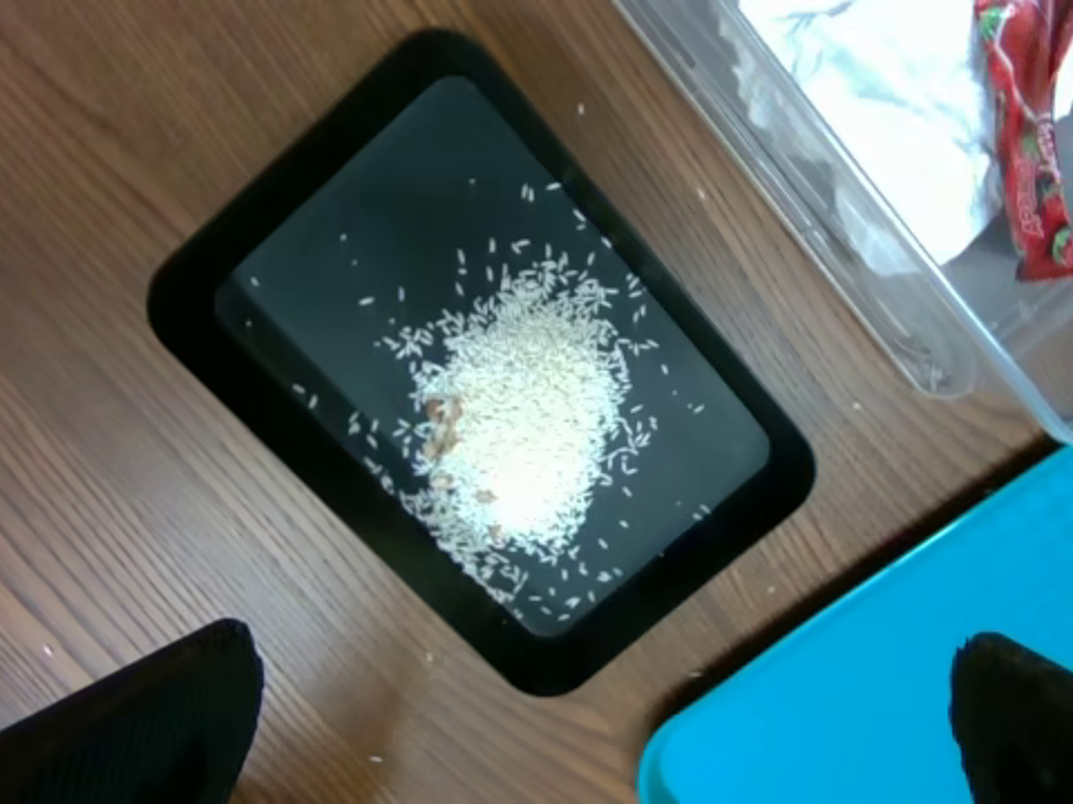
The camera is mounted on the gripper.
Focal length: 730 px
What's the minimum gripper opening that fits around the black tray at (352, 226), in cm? 20.5 cm
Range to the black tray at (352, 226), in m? 0.345 m
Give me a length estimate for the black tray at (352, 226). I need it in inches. 11.7 in
